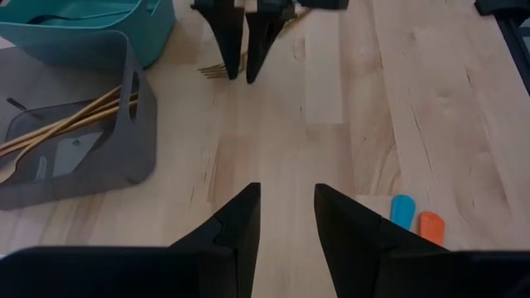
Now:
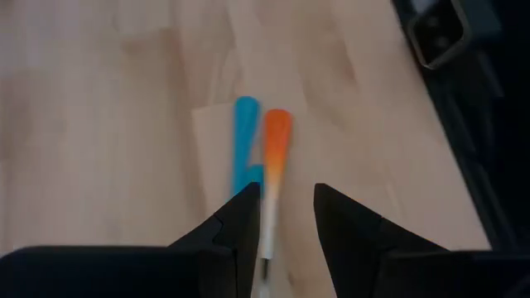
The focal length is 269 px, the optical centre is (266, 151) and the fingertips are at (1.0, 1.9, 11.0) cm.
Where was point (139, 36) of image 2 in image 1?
[318, 125]
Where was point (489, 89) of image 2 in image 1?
out of view
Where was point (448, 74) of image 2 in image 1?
out of view
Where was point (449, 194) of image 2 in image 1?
out of view
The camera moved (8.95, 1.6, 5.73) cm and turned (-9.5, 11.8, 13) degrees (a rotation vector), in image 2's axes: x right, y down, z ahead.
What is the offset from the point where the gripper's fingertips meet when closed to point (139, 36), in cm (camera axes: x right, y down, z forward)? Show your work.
In image 1: (318, 125)
Lens distortion: small
Without the rotation = (318, 125) rotated by (9.5, -11.8, -13) degrees = (251, 75)
Shift in x = 251 - 139 = 112 px
Pixels from centre = 251 - 266 = -15 px
Depth = (focal length * move right - pixels from centre * move ahead) / shift = (269 * 8.95 - (-15) * 5.73) / 112 = (2407.55 - (-85.95)) / 112 = 2493.5 / 112 = 22.3 cm
Right of the camera ≈ -10.7 cm
Down from the camera ≈ -9.6 cm
Offset = (right, down, depth) - fingertips = (-10.7, -9.6, 22.3) - (1.0, 1.9, 11.0) = (-11.7, -11.5, 11.3) cm
Is that point where the fingertips would close? no
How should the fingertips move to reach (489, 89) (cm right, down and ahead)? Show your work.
In image 1: out of view, so can't triangulate
Estimated depth ≈ 19.3 cm
Right of the camera ≈ 16.2 cm
Down from the camera ≈ -4.5 cm
Offset = (right, down, depth) - fingertips = (16.2, -4.5, 19.3) - (1.0, 1.9, 11.0) = (15.2, -6.4, 8.3) cm
Is that point where the fingertips would close? no
